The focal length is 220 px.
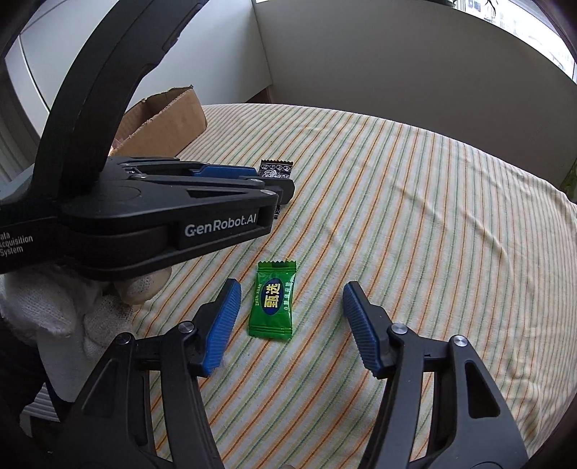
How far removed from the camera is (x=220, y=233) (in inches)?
2.80

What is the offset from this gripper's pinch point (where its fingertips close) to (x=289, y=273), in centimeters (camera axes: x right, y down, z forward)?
(-0.2, -0.9, 0.3)

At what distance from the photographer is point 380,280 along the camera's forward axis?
121 millimetres

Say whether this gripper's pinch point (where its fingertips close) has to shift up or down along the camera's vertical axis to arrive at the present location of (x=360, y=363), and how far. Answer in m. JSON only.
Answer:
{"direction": "down", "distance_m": 0.035}

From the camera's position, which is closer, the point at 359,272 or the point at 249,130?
the point at 359,272

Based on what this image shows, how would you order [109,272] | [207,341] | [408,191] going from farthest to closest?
1. [408,191]
2. [207,341]
3. [109,272]

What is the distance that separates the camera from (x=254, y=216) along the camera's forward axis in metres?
0.084

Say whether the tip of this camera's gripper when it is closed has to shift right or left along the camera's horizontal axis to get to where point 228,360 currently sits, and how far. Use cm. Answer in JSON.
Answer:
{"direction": "left", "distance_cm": 3.6}

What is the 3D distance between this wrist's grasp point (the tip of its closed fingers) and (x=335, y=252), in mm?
36

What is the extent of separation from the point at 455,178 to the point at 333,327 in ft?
0.525

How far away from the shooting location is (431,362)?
0.058 m

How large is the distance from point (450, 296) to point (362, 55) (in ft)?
2.025

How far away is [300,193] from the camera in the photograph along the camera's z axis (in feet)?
0.552

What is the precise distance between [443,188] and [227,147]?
213 mm

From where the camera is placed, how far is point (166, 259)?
5.6 cm

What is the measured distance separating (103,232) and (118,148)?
19.3cm

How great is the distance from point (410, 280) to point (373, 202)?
0.204 ft

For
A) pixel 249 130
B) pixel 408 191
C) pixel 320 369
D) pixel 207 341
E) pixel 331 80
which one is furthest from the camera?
pixel 331 80

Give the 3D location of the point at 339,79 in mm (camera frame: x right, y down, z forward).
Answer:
(147, -439, 540)

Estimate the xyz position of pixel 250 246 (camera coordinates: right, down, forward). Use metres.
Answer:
(-0.027, 0.013, 0.150)

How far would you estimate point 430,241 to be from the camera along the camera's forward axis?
0.128m

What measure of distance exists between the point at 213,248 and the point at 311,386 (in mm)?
87

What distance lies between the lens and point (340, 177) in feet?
0.562

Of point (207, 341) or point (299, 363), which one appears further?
point (299, 363)

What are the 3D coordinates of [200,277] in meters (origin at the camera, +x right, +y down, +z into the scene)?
(-0.061, 0.034, 0.141)

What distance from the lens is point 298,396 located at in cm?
9.1

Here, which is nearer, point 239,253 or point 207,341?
point 207,341
